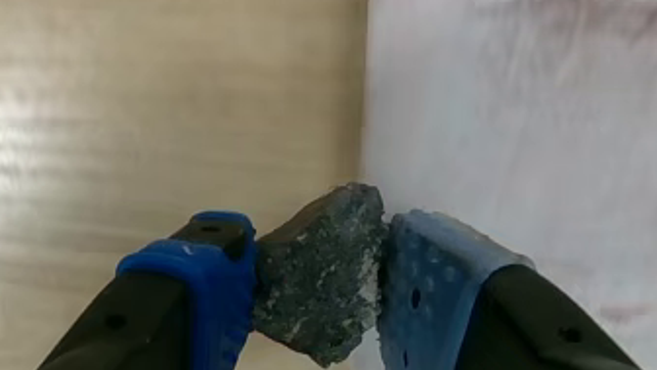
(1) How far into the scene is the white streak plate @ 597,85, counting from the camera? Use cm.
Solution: That's 10.7 cm.
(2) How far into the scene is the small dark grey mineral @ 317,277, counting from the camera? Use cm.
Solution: That's 14.1 cm.
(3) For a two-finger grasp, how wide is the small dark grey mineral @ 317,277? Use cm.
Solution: Somewhere near 2.2 cm.
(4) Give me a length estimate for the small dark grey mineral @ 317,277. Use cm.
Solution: Estimated 3.2 cm.
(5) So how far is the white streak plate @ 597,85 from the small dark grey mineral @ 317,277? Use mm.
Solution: They're about 57 mm apart.
